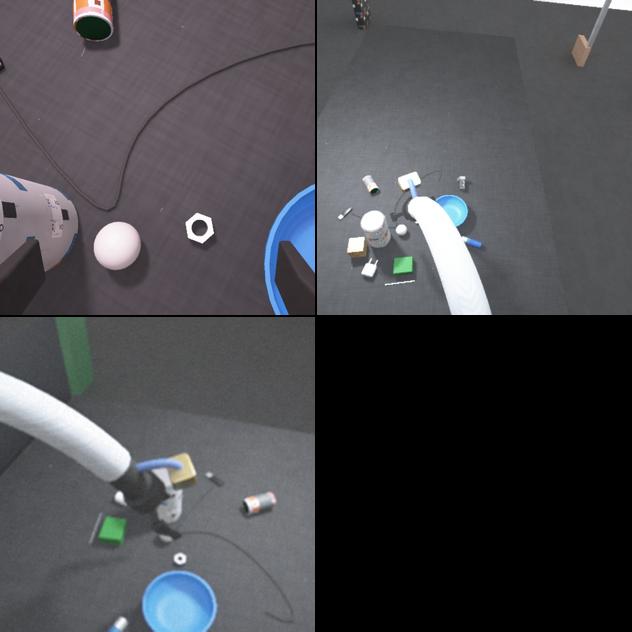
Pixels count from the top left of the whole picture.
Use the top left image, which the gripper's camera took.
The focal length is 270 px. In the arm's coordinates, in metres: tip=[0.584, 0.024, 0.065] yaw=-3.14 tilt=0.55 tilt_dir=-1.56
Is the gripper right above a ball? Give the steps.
Ball: at (117, 245)
Going straight down, the gripper lands at: (175, 242)
Offset right in the picture ≈ -0.037 m
Offset up in the picture ≈ 0.000 m
Picture right, in the arm's axes = (cos(yaw), sin(yaw)) = (cos(-3.14), sin(-3.14)) = (-1.000, -0.002)
Picture up, in the arm's axes = (-sin(yaw), cos(yaw)) = (0.002, -1.000)
Move = offset right · picture right + offset up · picture up = -0.037 · (-1.000, -0.002) + 0.000 · (0.002, -1.000) = (0.037, 0.000) m
Goal = tip + move = (0.584, 0.024) + (0.037, 0.000) = (0.621, 0.024) m
Length of the move = √(0.037² + 0.000²) = 0.037 m
Lined up (within 0.02 m)? 0.037 ≥ 0.02, so no
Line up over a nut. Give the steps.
Nut: at (209, 230)
Going straight down, the gripper lands at: (175, 242)
Offset right in the picture ≈ 0.025 m
Offset up in the picture ≈ 0.010 m
Picture right, in the arm's axes = (cos(yaw), sin(yaw)) = (cos(-3.14), sin(-3.14)) = (-1.000, -0.002)
Picture up, in the arm's axes = (-sin(yaw), cos(yaw)) = (0.002, -1.000)
Move = offset right · picture right + offset up · picture up = 0.025 · (-1.000, -0.002) + 0.010 · (0.002, -1.000) = (-0.025, -0.010) m
Goal = tip + move = (0.584, 0.024) + (-0.025, -0.010) = (0.559, 0.014) m
Length of the move = √((-0.025)² + (-0.010)²) = 0.027 m
Lined up before moving (within 0.02 m)? 0.027 ≥ 0.02, so no
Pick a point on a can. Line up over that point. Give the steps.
Can: at (20, 221)
Going straight down, the gripper lands at: (175, 242)
Offset right in the picture ≈ -0.075 m
Offset up in the picture ≈ 0.015 m
Picture right, in the arm's axes = (cos(yaw), sin(yaw)) = (cos(-3.14), sin(-3.14)) = (-1.000, -0.002)
Picture up, in the arm's axes = (-sin(yaw), cos(yaw)) = (0.002, -1.000)
Move = offset right · picture right + offset up · picture up = -0.075 · (-1.000, -0.002) + 0.015 · (0.002, -1.000) = (0.075, -0.015) m
Goal = tip + move = (0.584, 0.024) + (0.075, -0.015) = (0.659, 0.009) m
Length of the move = √(0.075² + (-0.015)²) = 0.076 m
Lined up before moving (within 0.02 m)? 0.076 ≥ 0.02, so no
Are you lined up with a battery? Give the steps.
Battery: at (93, 19)
Going straight down, the gripper lands at: (175, 242)
Offset right in the picture ≈ -0.070 m
Offset up in the picture ≈ 0.180 m
Picture right, in the arm's axes = (cos(yaw), sin(yaw)) = (cos(-3.14), sin(-3.14)) = (-1.000, -0.002)
Picture up, in the arm's axes = (-sin(yaw), cos(yaw)) = (0.002, -1.000)
Move = offset right · picture right + offset up · picture up = -0.070 · (-1.000, -0.002) + 0.180 · (0.002, -1.000) = (0.070, -0.180) m
Goal = tip + move = (0.584, 0.024) + (0.070, -0.180) = (0.654, -0.156) m
Length of the move = √(0.070² + (-0.180)²) = 0.193 m
Lined up (within 0.02 m)? 0.193 ≥ 0.02, so no
